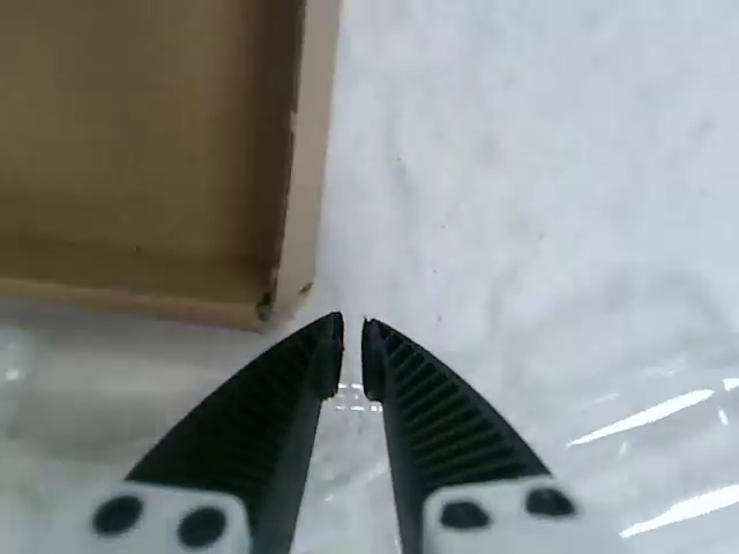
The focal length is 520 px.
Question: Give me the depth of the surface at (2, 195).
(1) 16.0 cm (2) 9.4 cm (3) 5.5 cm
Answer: (1) 16.0 cm

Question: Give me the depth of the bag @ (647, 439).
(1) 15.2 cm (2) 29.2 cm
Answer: (1) 15.2 cm

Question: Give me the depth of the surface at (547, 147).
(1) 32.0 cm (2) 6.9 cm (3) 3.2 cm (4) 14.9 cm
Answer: (4) 14.9 cm

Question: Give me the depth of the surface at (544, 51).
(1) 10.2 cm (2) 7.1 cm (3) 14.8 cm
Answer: (3) 14.8 cm

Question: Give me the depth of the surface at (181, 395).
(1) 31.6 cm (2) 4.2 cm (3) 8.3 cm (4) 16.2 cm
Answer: (4) 16.2 cm

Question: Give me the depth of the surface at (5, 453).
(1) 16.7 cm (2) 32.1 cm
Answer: (1) 16.7 cm

